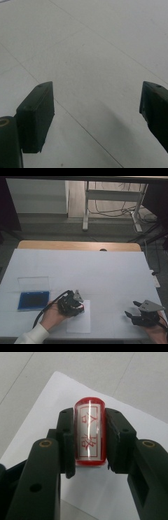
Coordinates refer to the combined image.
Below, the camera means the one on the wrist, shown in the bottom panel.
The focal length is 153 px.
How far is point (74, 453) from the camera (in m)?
0.09
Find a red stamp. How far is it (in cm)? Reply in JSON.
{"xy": [89, 432], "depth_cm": 10.4}
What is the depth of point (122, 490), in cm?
12.8
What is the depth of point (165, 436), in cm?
13.8
